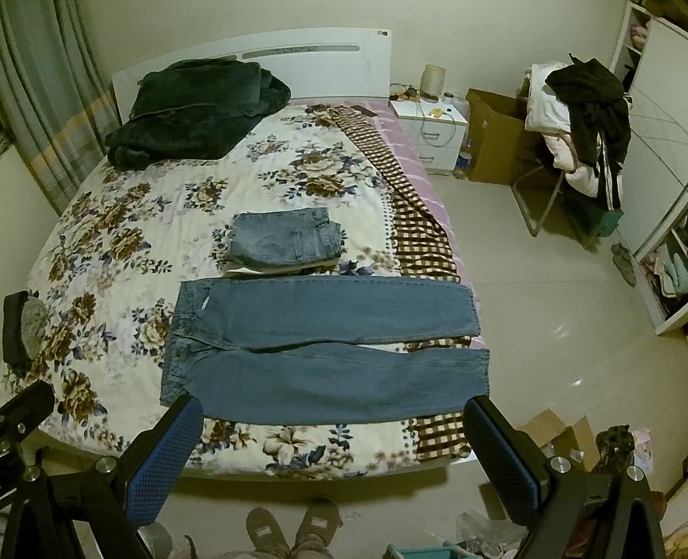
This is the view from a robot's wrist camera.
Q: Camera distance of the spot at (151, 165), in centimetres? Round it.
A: 121 centimetres from the camera.
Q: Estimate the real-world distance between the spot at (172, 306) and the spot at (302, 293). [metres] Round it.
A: Around 0.38 metres, point to point.
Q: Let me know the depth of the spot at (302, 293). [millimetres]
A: Looks like 813 millimetres.
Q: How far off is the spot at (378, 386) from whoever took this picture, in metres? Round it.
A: Approximately 0.68 metres.
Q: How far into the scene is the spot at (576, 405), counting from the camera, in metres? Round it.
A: 1.08 metres, roughly.
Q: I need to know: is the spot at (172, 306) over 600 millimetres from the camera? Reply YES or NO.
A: YES
